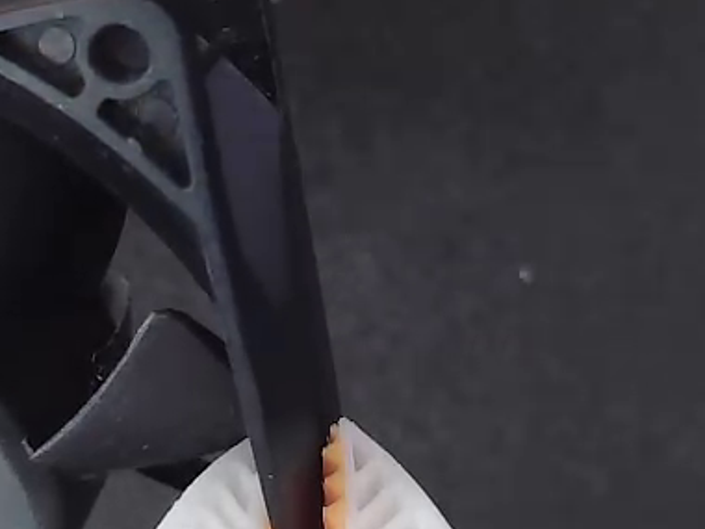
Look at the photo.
Query: Camera-to-point at x=483, y=435 range?
A. 55.6 centimetres B. 25.5 centimetres
Result: B.
Query: Checking: how far is the point at x=405, y=75 from my camera right now?
A. 23.6 centimetres B. 11.1 centimetres C. 5.2 centimetres
Result: A.
Query: From this vantage point, how far off is the point at x=583, y=21?
A. 51.6 centimetres B. 14.5 centimetres C. 22.1 centimetres D. 33.8 centimetres
Result: C.
Query: From where this photo was taken, how far away is the point at x=550, y=342?
A. 38.8 centimetres B. 24.4 centimetres
Result: B.
Query: What's the distance to the point at x=603, y=91 from the camera position?
A. 22.5 centimetres B. 37.9 centimetres
Result: A.
Query: How far into the scene is the point at x=362, y=231, counting from the camera?
A. 24.9 centimetres B. 12.5 centimetres
Result: A.
Query: The point at x=635, y=21 is how far from the camera?
A. 21.8 centimetres B. 44.8 centimetres
Result: A.
